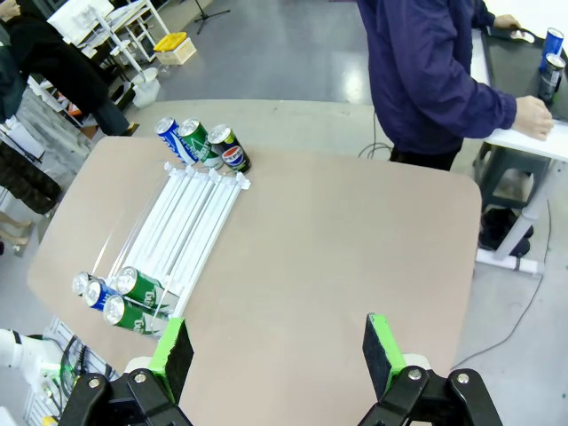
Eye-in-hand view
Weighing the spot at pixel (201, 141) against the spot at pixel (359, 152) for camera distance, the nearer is the spot at pixel (201, 141).
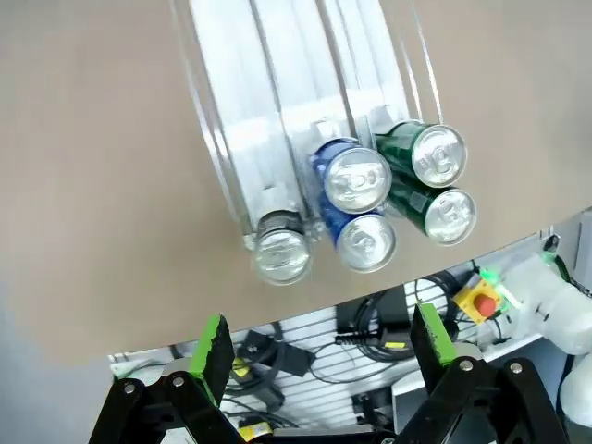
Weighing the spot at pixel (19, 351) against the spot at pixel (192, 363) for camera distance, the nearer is the spot at pixel (192, 363).
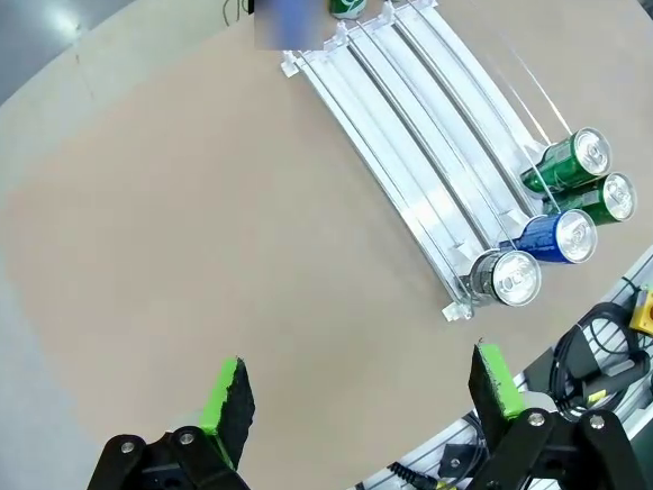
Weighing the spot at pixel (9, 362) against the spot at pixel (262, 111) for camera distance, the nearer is the spot at pixel (262, 111).
